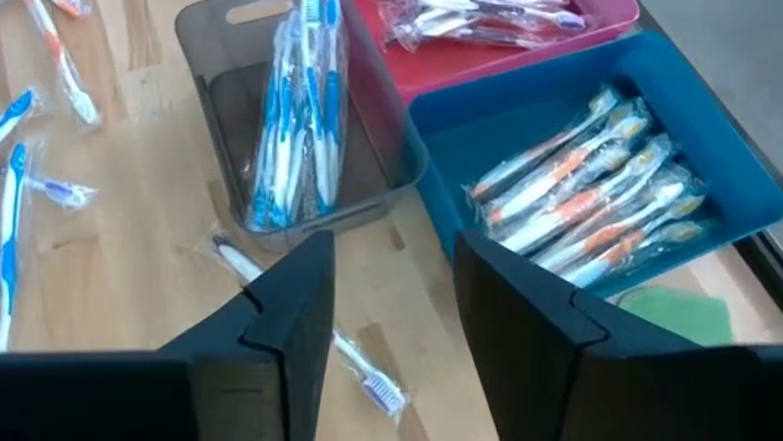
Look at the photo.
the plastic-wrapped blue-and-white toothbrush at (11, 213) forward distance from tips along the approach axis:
0.224 metres
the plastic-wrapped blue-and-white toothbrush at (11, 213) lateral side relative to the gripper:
left
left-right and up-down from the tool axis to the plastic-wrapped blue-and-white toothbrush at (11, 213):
left 0.272 metres; down 0.098 metres
